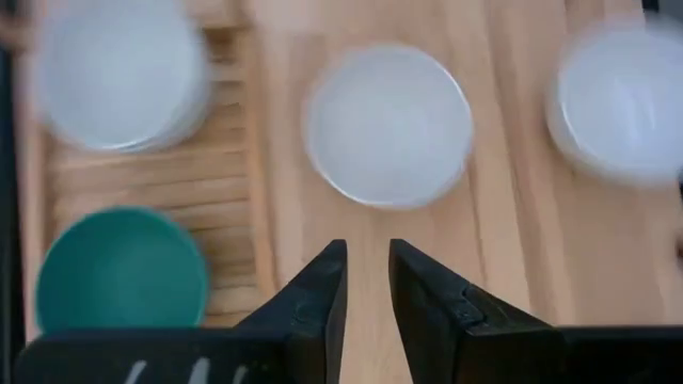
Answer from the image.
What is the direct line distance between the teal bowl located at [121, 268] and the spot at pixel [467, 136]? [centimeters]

36.3 centimeters.

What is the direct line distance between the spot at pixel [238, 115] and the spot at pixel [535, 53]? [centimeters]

34.8 centimeters.

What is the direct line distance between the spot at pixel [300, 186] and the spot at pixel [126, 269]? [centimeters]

19.5 centimeters.

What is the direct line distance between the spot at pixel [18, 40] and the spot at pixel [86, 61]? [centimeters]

11.3 centimeters.

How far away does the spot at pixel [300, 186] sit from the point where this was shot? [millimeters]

379 millimeters.

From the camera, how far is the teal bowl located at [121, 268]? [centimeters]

34.6 centimeters.

